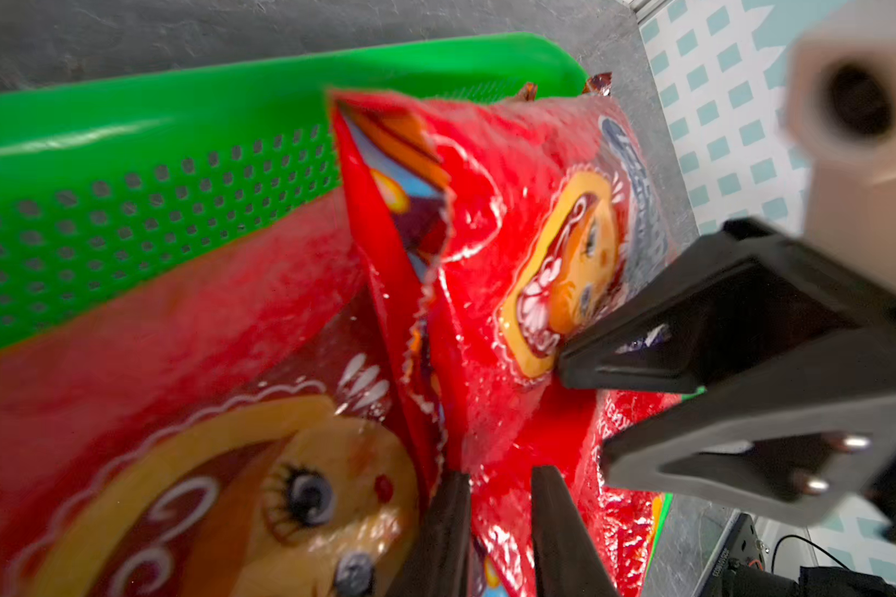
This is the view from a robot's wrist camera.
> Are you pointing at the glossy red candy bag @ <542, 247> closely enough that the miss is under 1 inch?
nope
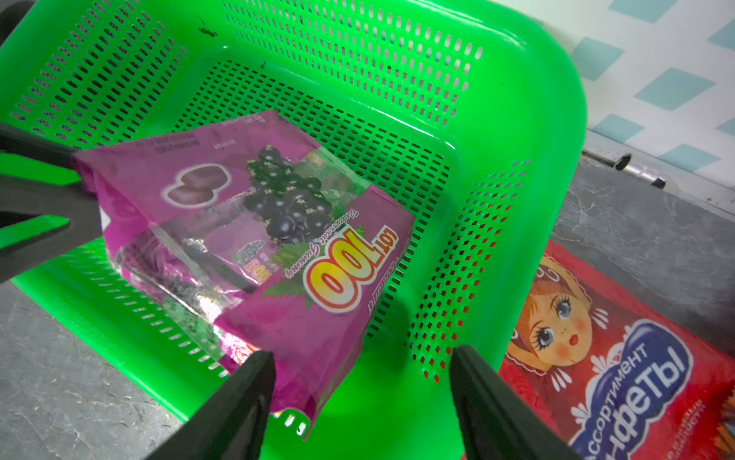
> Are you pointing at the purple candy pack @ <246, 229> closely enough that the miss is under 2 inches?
nope
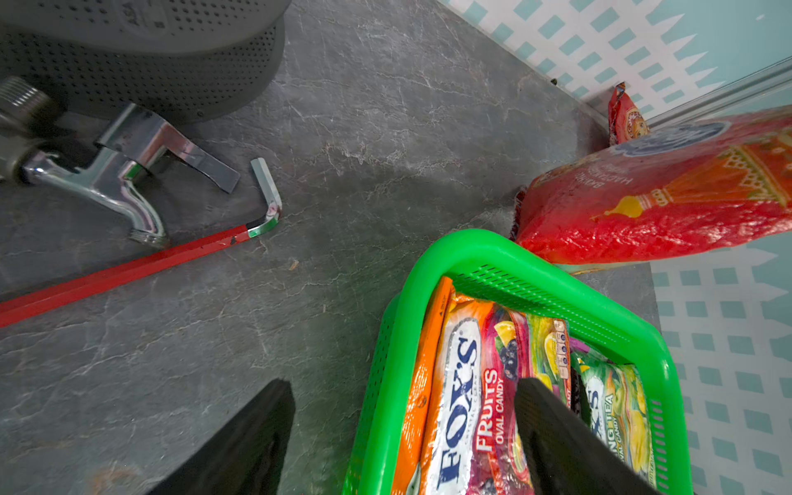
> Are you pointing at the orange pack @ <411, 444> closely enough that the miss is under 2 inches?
nope
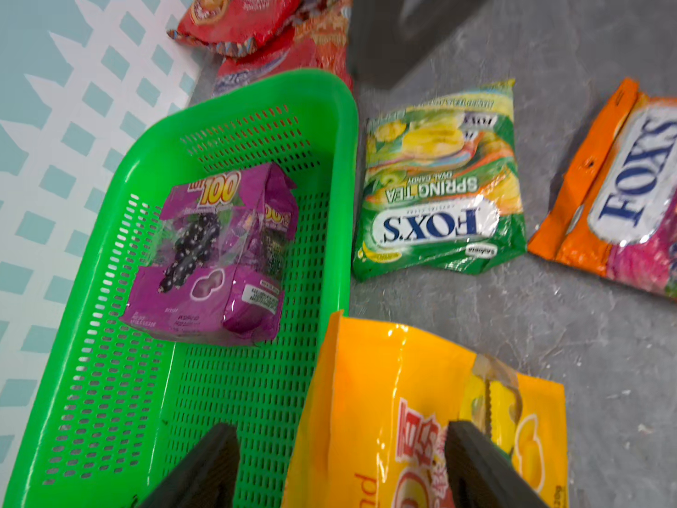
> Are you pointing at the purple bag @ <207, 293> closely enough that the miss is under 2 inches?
nope
